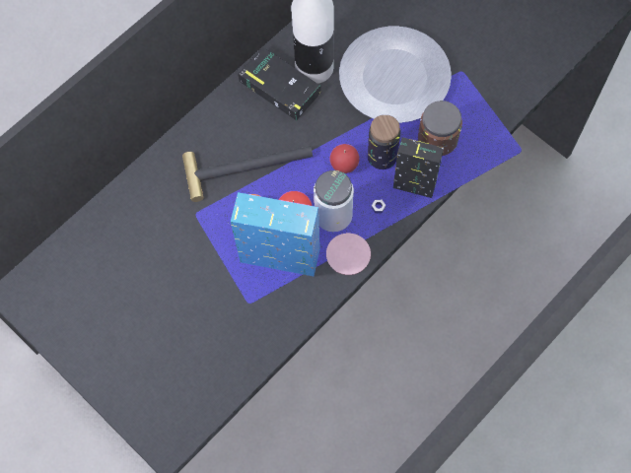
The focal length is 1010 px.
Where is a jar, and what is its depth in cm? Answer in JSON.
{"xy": [384, 142], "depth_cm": 209.6}
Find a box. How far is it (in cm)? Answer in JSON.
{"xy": [279, 83], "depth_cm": 226.3}
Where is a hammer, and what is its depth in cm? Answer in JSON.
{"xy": [235, 168], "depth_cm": 219.7}
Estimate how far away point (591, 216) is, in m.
3.021
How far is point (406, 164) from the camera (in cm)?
207.5
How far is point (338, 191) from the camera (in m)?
2.035
